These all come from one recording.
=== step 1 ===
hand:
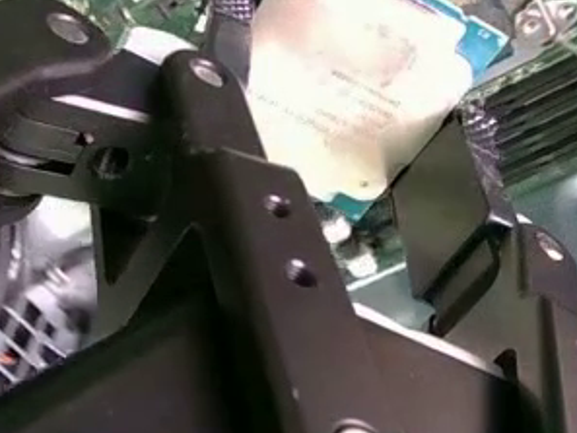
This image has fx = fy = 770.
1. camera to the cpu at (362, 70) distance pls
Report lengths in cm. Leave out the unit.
14.2
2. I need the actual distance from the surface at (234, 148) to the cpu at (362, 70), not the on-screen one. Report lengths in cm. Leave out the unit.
5.4
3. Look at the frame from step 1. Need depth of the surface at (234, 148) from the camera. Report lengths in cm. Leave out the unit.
9.6
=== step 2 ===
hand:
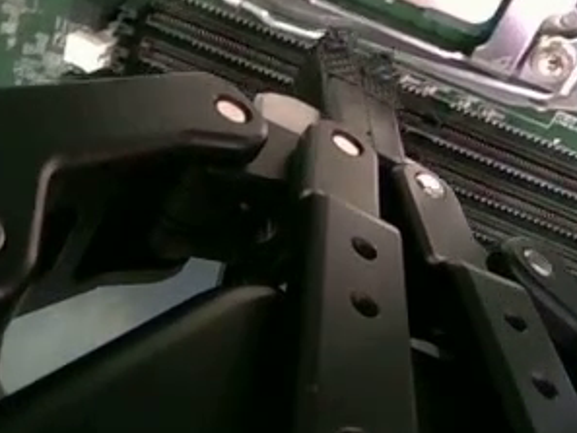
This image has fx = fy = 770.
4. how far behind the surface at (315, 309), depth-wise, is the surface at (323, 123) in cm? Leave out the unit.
4.1
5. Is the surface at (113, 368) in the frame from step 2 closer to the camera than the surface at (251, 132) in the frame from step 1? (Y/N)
Y
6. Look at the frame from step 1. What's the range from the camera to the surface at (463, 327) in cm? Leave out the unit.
11.9
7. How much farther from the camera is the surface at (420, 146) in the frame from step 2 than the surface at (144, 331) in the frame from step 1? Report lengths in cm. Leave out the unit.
10.6
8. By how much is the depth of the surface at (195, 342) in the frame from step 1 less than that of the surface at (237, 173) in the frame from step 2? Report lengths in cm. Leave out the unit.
3.4
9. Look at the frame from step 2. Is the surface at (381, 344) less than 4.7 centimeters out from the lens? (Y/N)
N
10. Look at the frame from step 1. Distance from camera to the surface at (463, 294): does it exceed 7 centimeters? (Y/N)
Y
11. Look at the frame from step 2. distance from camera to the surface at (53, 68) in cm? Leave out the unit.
19.5
